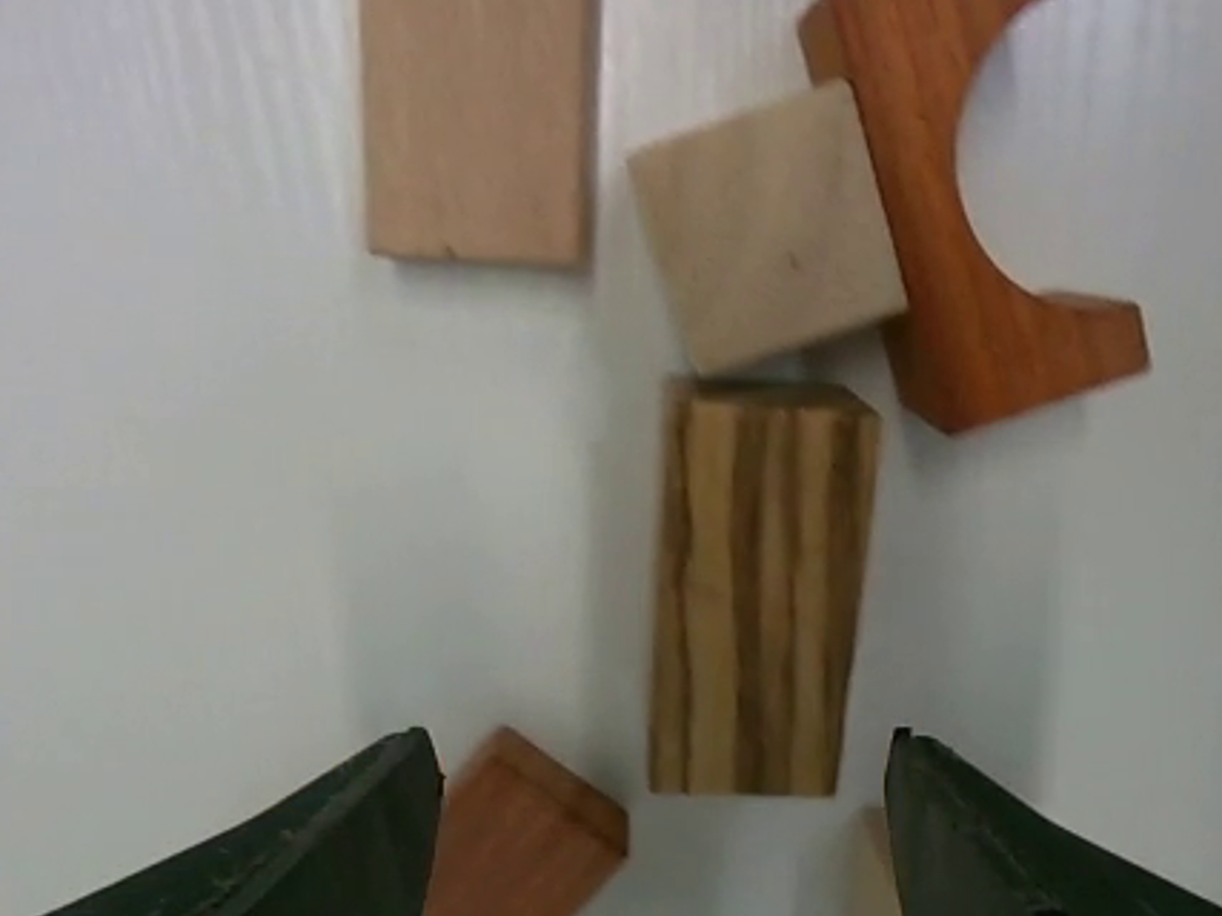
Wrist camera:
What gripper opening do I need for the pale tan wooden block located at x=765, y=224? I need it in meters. about 0.030 meters
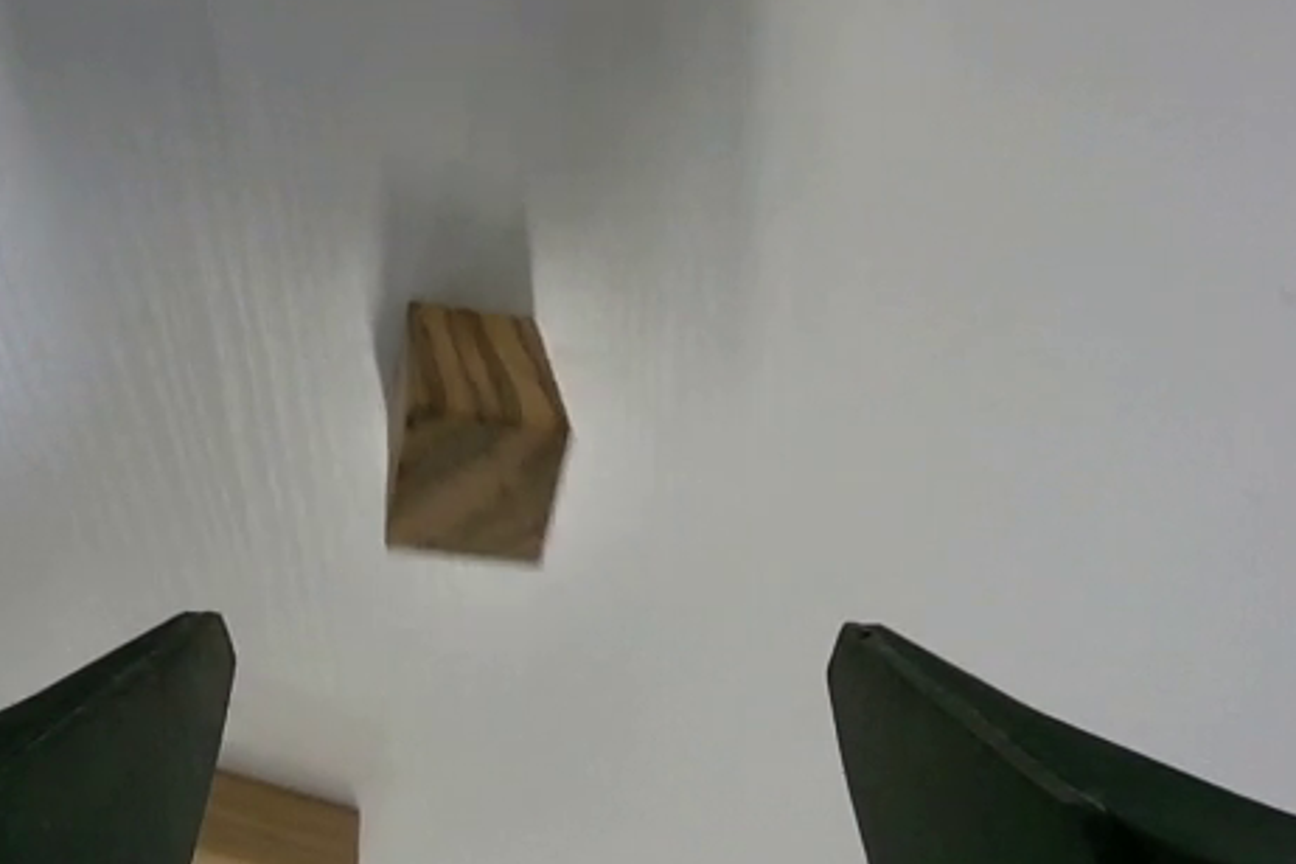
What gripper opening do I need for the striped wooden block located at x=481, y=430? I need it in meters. about 0.031 meters
